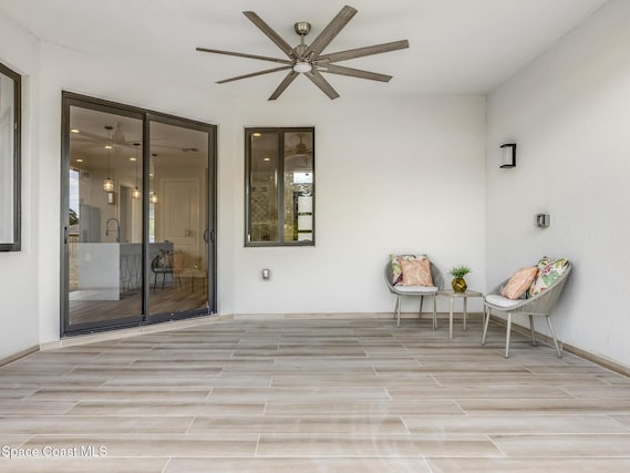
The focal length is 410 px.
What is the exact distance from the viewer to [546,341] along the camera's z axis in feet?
13.1

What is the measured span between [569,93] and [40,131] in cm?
482

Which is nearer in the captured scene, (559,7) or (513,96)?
(559,7)

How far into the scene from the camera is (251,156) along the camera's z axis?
5.34m

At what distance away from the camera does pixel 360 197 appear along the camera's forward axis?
535 cm

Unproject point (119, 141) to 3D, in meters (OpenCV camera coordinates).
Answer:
(-2.09, -1.01, 4.34)

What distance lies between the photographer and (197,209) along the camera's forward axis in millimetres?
4932

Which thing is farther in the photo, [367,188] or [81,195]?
[367,188]

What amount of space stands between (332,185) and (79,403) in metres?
3.71

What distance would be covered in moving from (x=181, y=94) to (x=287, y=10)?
6.50 ft

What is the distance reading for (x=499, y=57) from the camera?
4206 mm

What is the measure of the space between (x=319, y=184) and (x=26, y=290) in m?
3.35

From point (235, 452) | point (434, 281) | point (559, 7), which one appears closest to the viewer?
point (235, 452)

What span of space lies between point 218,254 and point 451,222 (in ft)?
9.90

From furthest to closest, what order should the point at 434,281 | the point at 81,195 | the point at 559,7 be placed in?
the point at 434,281
the point at 81,195
the point at 559,7

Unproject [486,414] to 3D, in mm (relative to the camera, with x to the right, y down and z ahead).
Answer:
(980, 1019, 2349)

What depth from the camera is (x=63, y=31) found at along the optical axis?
3.62 m

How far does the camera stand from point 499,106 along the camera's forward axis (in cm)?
501

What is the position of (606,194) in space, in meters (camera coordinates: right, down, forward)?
(2.31, -0.33, 3.27)

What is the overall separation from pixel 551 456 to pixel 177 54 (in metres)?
4.38

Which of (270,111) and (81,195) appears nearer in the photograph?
(81,195)

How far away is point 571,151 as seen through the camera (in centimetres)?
369

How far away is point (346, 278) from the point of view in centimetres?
533
